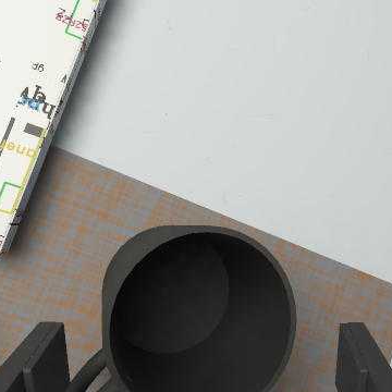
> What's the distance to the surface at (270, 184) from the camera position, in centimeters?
It's 32.5cm away.
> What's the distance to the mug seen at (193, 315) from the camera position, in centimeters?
It's 30.2cm away.
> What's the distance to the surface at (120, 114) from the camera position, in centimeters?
It's 30.6cm away.
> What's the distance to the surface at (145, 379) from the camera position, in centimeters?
It's 22.9cm away.
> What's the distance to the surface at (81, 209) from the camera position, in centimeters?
It's 29.5cm away.
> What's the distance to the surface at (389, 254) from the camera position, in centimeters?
It's 34.2cm away.
